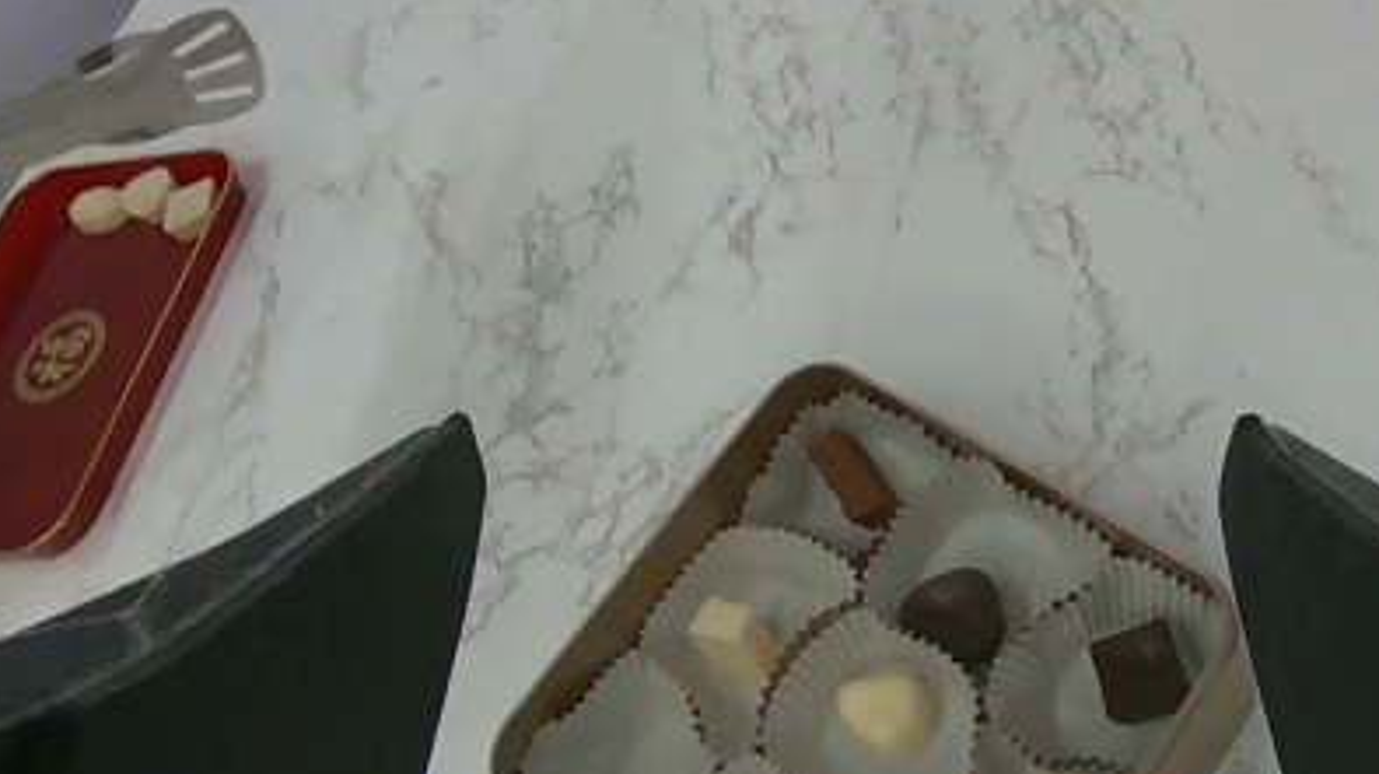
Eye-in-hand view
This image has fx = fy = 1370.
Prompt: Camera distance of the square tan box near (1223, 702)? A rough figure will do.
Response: 40cm

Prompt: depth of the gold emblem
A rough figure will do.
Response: 71cm

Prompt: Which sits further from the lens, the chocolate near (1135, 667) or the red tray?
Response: the red tray

